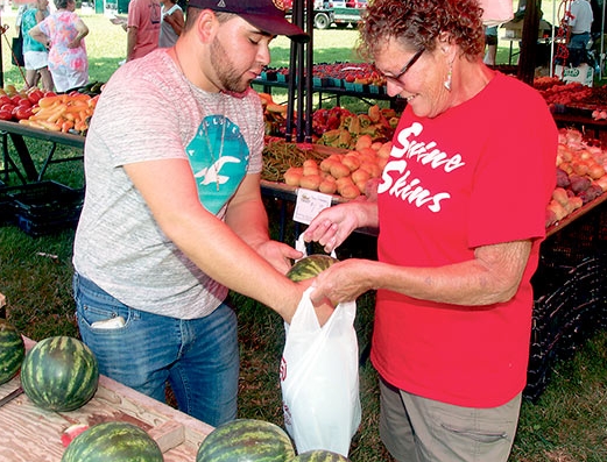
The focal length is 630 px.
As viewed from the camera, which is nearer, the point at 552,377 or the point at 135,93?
the point at 135,93

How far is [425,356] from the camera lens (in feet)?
7.10

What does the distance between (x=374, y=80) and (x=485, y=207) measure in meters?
7.45

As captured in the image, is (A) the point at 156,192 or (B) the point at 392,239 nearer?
(A) the point at 156,192

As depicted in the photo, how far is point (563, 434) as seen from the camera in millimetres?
3892

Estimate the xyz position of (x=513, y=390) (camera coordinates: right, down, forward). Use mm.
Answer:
(710, 540, 2147)

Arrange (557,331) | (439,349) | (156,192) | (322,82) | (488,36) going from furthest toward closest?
(488,36)
(322,82)
(557,331)
(439,349)
(156,192)

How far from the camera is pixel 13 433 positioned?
185cm

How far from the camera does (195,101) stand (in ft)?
6.80

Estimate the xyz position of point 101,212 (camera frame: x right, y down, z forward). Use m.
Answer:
(-0.67, -0.06, 2.11)

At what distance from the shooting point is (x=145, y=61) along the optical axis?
6.81ft

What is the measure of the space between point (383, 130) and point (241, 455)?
5359 millimetres

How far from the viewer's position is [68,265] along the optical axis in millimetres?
6102

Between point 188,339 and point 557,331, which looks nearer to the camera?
point 188,339

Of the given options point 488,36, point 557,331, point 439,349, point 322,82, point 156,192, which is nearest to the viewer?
point 156,192

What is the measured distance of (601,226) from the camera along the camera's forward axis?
18.1ft

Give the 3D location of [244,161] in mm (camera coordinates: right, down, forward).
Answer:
(-219, -258, 2322)

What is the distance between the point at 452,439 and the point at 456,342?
0.33 m

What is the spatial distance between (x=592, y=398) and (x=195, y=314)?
3.12 m

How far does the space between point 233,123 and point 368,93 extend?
6830 mm

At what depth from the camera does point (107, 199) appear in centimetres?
208

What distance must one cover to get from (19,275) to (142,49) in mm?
5448

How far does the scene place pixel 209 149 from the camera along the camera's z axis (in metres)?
2.15
